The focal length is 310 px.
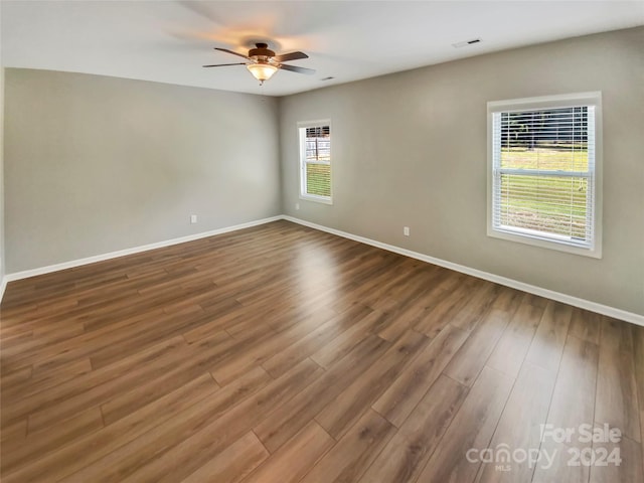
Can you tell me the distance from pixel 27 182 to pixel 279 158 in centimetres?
413

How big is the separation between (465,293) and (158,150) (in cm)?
497

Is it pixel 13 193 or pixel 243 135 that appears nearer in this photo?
pixel 13 193

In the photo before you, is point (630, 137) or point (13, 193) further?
point (13, 193)

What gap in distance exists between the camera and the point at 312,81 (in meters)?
4.92

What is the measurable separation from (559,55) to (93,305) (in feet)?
17.7

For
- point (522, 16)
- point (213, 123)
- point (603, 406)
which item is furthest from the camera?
point (213, 123)

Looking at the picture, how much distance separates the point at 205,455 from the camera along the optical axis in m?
1.68

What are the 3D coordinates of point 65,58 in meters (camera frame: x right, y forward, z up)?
(-2.86, 3.50, 2.04)

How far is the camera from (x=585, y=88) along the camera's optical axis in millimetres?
2910

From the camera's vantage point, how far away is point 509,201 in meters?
3.64

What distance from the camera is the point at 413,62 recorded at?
3922mm

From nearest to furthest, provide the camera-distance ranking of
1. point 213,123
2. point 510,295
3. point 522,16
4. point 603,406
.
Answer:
point 603,406 < point 522,16 < point 510,295 < point 213,123

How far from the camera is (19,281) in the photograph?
158 inches

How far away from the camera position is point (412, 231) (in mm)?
4656

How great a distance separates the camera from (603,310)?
9.96 ft

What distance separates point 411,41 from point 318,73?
5.49 feet

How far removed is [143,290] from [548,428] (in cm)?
397

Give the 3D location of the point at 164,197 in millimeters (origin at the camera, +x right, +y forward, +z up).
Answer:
(-2634, 5250, 732)

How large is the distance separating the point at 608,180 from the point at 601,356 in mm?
1602

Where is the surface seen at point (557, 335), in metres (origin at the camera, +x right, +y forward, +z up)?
(2.05, 2.72, -0.82)

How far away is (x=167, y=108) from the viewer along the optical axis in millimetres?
5062
